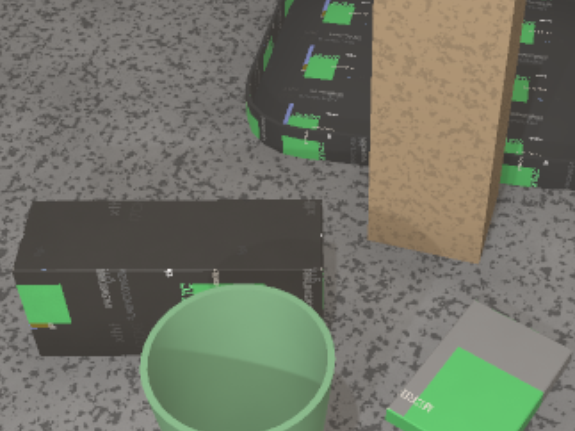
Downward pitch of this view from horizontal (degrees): 45 degrees
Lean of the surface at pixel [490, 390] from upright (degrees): 90 degrees
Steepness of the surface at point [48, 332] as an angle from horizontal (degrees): 90 degrees
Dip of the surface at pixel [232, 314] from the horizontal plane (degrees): 83 degrees
